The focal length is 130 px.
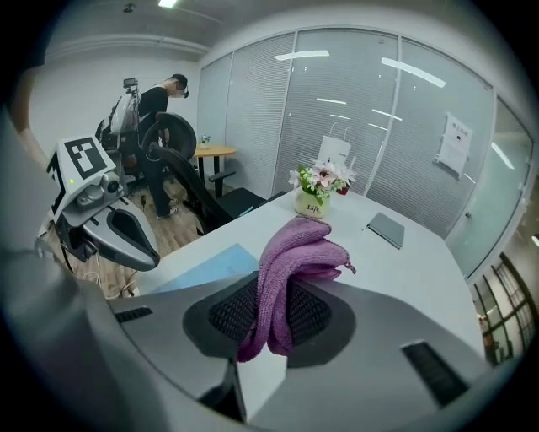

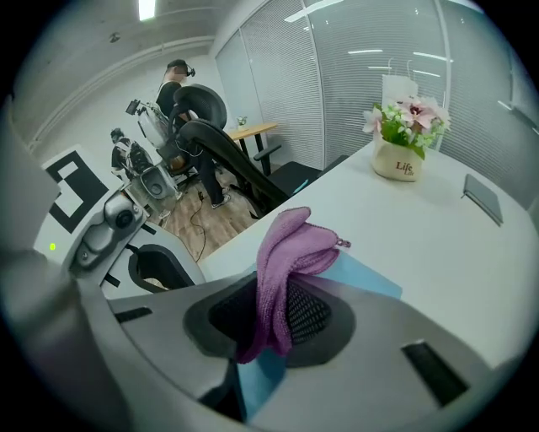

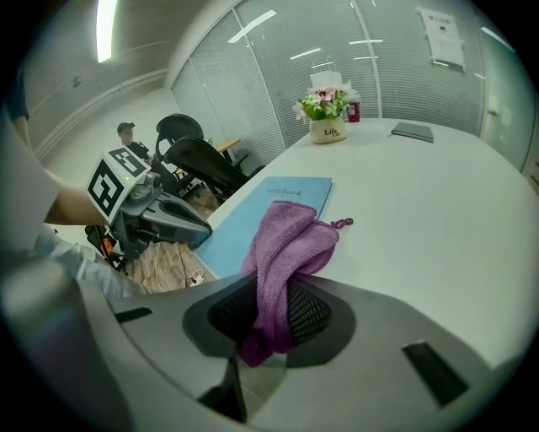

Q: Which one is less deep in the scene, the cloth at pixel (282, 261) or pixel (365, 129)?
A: The cloth at pixel (282, 261)
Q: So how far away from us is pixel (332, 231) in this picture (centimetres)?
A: 11.0 cm
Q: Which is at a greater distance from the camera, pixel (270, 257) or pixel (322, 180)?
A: Pixel (322, 180)
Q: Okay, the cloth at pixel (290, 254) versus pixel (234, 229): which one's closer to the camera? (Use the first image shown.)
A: The cloth at pixel (290, 254)
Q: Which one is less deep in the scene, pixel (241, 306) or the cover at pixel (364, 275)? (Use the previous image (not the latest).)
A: Pixel (241, 306)
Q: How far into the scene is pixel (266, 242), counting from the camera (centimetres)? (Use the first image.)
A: 30.5 cm
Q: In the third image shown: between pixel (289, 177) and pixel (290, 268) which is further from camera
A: Pixel (289, 177)
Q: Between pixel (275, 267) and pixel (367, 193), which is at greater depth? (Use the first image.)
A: Pixel (367, 193)
